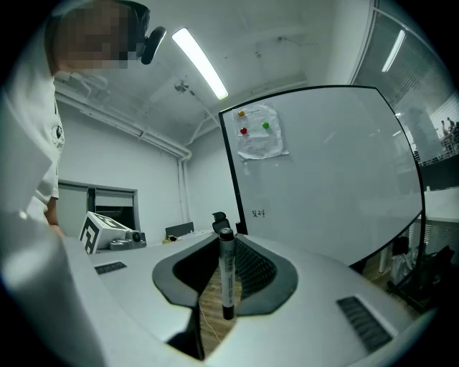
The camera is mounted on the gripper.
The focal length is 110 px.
width of the paper at [262, 142] (inches) ... 8
larger camera distance the paper at [262, 142] or the marker at [226, 236] ... paper
